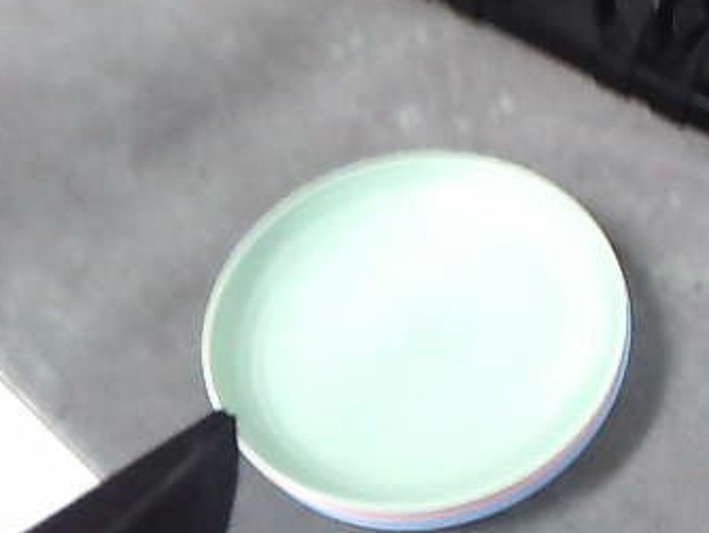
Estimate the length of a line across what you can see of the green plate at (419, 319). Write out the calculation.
Physical size ≈ 20.5 cm
Edges: (211, 391), (622, 277)
Size in the image = √((622 - 211)² + (391 - 277)²) = 427 px
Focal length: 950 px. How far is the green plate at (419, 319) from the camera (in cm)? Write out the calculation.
Distance from the camera = focal length × physical size / size in the image = 950 × 20.5 / 427 = 45.6 cm
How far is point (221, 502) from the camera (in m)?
0.117
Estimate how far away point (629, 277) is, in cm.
50.0
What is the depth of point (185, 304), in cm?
52.5
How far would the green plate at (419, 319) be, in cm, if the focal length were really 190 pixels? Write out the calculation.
Distance from the camera = focal length × physical size / size in the image = 190 × 20.5 / 427 = 9.1 cm
